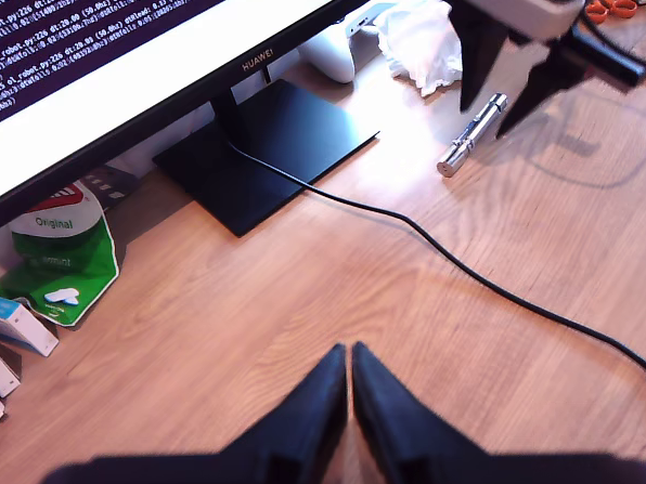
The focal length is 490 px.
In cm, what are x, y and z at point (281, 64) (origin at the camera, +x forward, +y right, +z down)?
(62.7, -5.2, -22.4)

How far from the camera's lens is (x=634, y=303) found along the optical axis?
0.32 metres

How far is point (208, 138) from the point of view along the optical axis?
55.9 cm

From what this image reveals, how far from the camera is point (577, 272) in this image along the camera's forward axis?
348mm

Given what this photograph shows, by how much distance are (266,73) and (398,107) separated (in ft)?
0.59

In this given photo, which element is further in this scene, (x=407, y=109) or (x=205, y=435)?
(x=407, y=109)

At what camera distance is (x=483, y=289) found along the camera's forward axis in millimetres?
356

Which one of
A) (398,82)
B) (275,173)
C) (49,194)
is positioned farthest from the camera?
(398,82)

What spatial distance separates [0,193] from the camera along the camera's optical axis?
341 mm

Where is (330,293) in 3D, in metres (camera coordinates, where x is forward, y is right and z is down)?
(0.385, 0.006, 0.041)

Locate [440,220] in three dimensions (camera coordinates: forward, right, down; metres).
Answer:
(0.411, 0.099, -0.018)

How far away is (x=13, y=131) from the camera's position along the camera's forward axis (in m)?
0.33

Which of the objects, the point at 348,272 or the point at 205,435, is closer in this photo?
the point at 205,435

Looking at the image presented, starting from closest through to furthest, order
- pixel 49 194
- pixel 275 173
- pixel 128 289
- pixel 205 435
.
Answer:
pixel 205 435 < pixel 49 194 < pixel 128 289 < pixel 275 173

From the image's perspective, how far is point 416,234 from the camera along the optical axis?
0.41m

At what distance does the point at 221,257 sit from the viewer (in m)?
0.44

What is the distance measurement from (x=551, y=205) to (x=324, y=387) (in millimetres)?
350

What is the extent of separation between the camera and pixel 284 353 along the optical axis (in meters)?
0.36

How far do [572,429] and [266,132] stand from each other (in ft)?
1.33

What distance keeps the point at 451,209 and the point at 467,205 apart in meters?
0.01

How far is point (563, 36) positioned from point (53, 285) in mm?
457

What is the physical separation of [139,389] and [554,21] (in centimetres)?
37.3

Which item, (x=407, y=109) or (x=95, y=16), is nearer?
(x=95, y=16)
